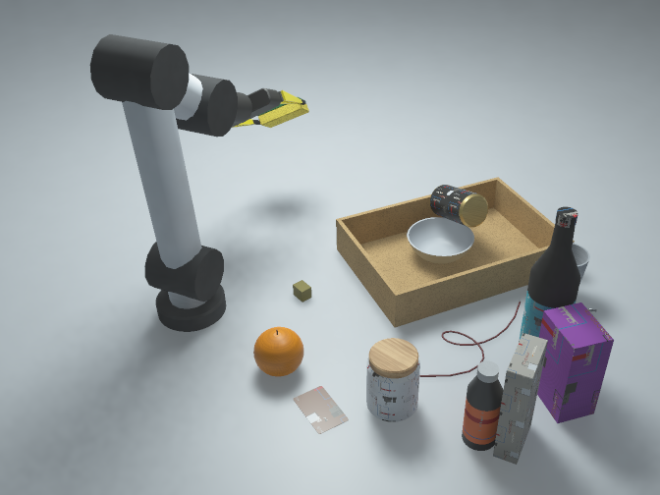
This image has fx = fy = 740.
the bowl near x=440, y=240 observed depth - 1.5 m
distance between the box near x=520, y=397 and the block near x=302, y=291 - 0.5 m
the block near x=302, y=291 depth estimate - 1.4 m
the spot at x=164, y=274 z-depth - 1.3 m
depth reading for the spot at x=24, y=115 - 2.1 m
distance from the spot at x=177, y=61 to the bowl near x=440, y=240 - 0.7 m
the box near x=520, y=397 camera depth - 1.0 m
